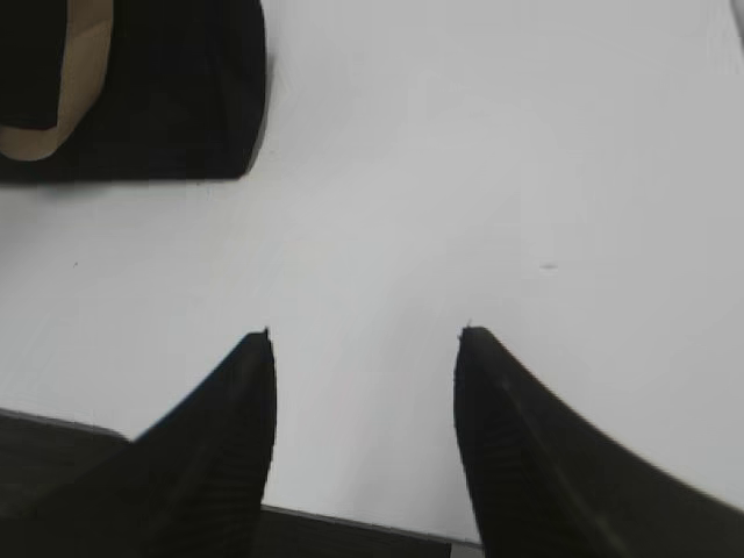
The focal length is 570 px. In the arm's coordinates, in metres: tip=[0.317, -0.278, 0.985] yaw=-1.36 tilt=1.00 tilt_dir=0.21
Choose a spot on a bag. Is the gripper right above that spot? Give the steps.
Bag: at (152, 94)
Where the gripper would land: (361, 527)
Error right in the image ≈ -0.129 m
Error up in the image ≈ 0.240 m
Image right, in the arm's axes = (cos(yaw), sin(yaw)) = (cos(-1.36), sin(-1.36)) = (0.209, -0.978)
Image up, in the arm's axes = (-sin(yaw), cos(yaw)) = (0.978, 0.209)
Move = error right × image right + error up × image up = -0.129 × (0.209, -0.978) + 0.240 × (0.978, 0.209) = (0.208, 0.176) m
Target = tip + move = (0.317, -0.278) + (0.208, 0.176) = (0.525, -0.102) m
Length of the move = √(0.208² + 0.176²) = 0.272 m
Lined up (within 0.02 m)? 0.272 ≥ 0.02, so no
